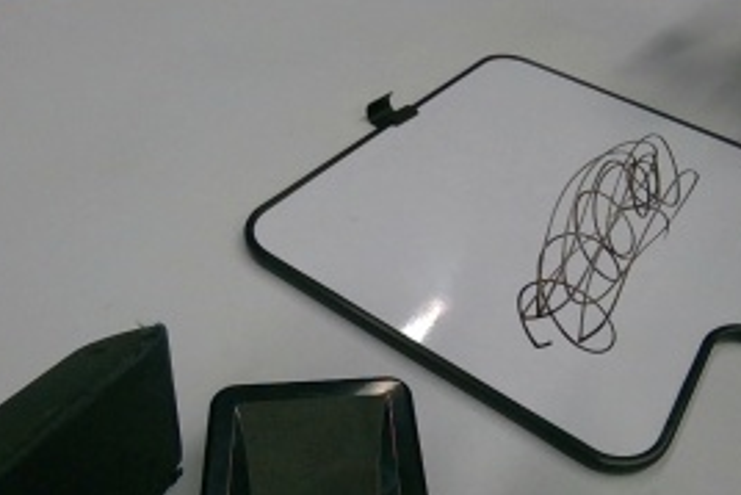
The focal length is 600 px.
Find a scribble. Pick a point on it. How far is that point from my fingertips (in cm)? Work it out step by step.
Where the fingertips would meet: pixel (466, 347), depth ≈ 11.4 cm
Scribble: pixel (629, 189), depth ≈ 26.2 cm
Forward = object depth - fingertip depth = 26.2 - 11.4 = 14.8 cm
Right of the fingertips ≈ 8.4 cm
Down from the fingertips ≈ -5.9 cm
Distance = √(forward² + right² + down²) = √(14.8² + 8.4² + (-5.9)²) = 18.0 cm
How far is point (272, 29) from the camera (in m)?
0.341
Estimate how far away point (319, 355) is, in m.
0.191
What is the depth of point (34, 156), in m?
0.244
